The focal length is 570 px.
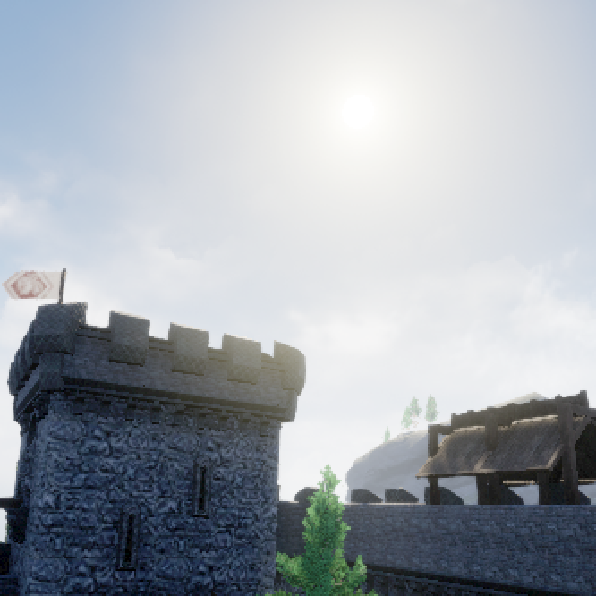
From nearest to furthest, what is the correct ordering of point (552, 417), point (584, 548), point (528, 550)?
point (584, 548) → point (528, 550) → point (552, 417)

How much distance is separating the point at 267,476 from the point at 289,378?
446 cm

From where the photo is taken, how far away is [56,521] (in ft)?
62.9

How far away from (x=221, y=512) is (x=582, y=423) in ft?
45.5

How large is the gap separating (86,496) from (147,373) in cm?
524

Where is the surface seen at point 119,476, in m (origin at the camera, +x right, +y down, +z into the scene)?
(-6.91, 7.04, 20.84)

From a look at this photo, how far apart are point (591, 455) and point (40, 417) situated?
2090cm

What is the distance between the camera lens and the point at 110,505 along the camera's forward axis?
66.7ft

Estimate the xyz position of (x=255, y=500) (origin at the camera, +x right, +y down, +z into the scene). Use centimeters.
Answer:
(-188, 887, 2350)

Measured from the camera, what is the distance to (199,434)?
23.1 m

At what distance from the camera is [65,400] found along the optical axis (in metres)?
20.8

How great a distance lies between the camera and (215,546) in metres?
21.9

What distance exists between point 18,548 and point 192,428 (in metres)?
8.73

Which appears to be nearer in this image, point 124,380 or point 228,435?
point 124,380

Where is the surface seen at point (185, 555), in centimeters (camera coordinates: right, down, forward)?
(-448, 1034, 2118)

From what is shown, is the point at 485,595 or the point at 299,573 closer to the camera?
the point at 299,573

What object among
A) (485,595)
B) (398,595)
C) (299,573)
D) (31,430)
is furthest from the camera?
(31,430)

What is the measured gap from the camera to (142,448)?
71.1 feet

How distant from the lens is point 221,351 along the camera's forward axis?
80.0 ft

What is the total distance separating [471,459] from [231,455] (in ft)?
31.6

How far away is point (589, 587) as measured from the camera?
52.3 ft

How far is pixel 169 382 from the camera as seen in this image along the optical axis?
22.7 metres

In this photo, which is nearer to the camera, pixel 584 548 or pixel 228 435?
pixel 584 548
